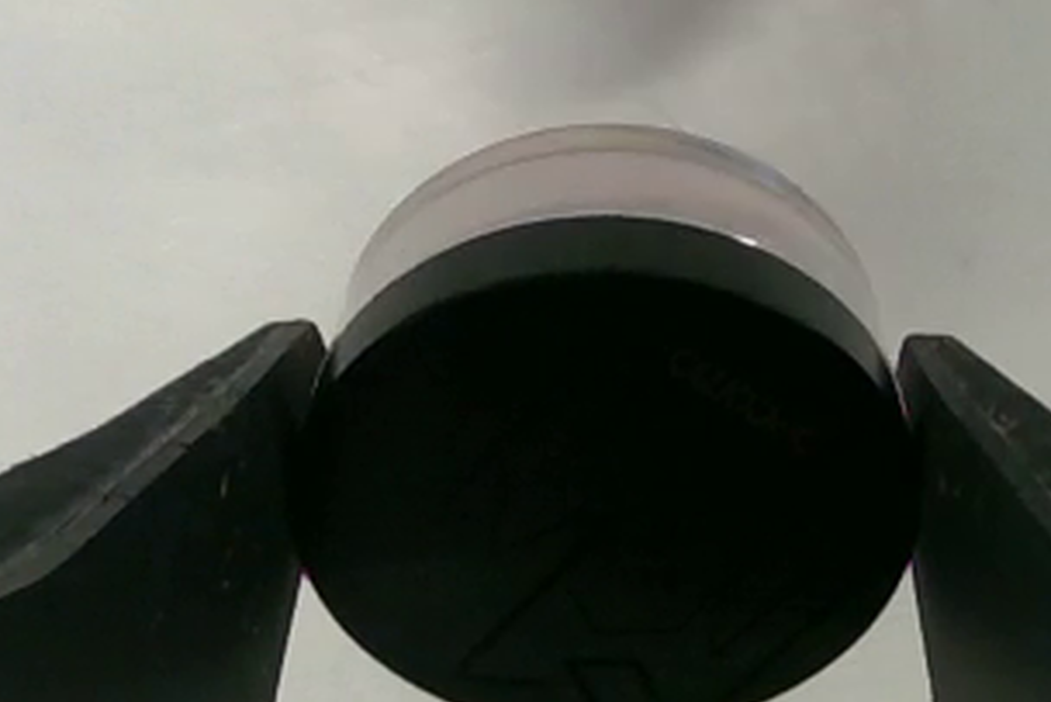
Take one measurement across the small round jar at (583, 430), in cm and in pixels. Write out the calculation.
Physical span: about 5.6 cm
Edges: (309, 430), (904, 430)
Span in pixels = 904 - 309 = 595 px
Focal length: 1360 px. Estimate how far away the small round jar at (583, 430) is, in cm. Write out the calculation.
Depth = focal length * physical span / span in pixels = 1360 * 5.6 / 595 = 12.8 cm
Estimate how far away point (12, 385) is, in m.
0.26
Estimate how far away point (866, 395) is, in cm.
12.5
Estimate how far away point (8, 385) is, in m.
0.26
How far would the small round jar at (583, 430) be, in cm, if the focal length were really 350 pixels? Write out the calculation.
Depth = focal length * physical span / span in pixels = 350 * 5.6 / 595 = 3.3 cm
